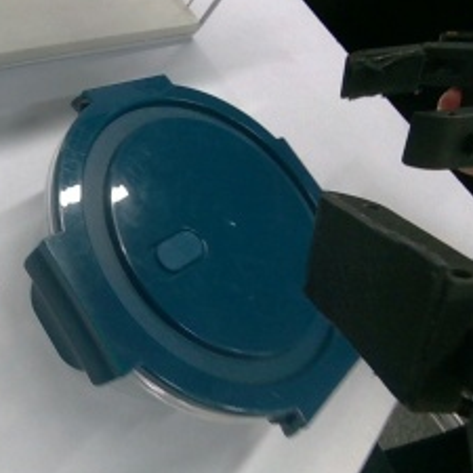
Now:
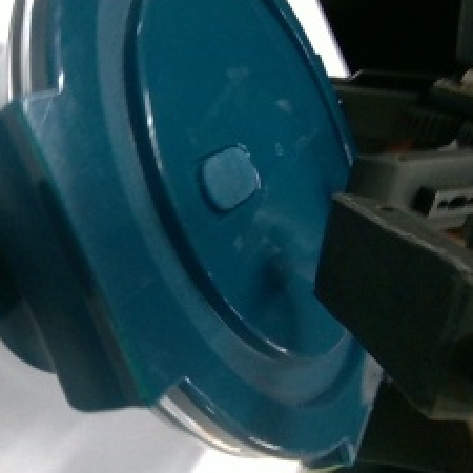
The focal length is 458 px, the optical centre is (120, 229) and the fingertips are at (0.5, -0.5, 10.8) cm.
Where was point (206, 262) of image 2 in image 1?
[162, 302]
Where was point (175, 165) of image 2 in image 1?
[136, 250]
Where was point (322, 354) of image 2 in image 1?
[283, 356]
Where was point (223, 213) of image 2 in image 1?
[174, 272]
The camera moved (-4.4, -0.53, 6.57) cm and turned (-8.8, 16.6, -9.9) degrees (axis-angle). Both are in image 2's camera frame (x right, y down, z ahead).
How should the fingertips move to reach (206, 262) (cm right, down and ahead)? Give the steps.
In image 1: (162, 302)
Lens distortion: small
Without the rotation = (162, 302) rotated by (8.8, -16.6, 9.9) degrees = (21, 226)
Shift in x = 21 - 206 = -185 px
Pixels from centre = 21 - 120 = -99 px
Depth = (focal length * move right - pixels from centre * move ahead) / shift = (458 * (-4.4) - (-99) * 6.57) / (-185) = (-2015.2 - (-650.43)) / (-185) = -1364.77 / (-185) = 7.4 cm
Right of the camera = (x - centre x) * depth / focal length = (206 - 120) * 7.4 / 458 = 1.4 cm
Down from the camera = (y - centre y) * depth / focal length = (262 - 229) * 7.4 / 458 = 0.5 cm
From the fingertips = (right, down, depth) - fingertips = (1.4, 0.5, 7.4) - (0.5, -0.5, 10.8) = (0.9, 1.0, -3.4) cm
Between the fingers? maybe
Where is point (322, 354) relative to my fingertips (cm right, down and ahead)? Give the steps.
In image 1: (283, 356)
Lens distortion: small
Without the rotation = (283, 356) rotated by (8.8, -16.6, 9.9) degrees = (125, 291)
Shift in x = 125 - 322 = -197 px
Pixels from centre = 125 - 120 = 5 px
Depth = (focal length * move right - pixels from centre * move ahead) / shift = (458 * (-4.4) - 5 * 6.57) / (-197) = (-2015.2 - 32.85) / (-197) = -2048.05 / (-197) = 10.4 cm
Right of the camera = (x - centre x) * depth / focal length = (322 - 120) * 10.4 / 458 = 4.6 cm
Down from the camera = (y - centre y) * depth / focal length = (354 - 229) * 10.4 / 458 = 2.8 cm
From the fingertips = (right, down, depth) - fingertips = (4.6, 2.8, 10.4) - (0.5, -0.5, 10.8) = (4.1, 3.3, -0.4) cm
Between the fingers? no
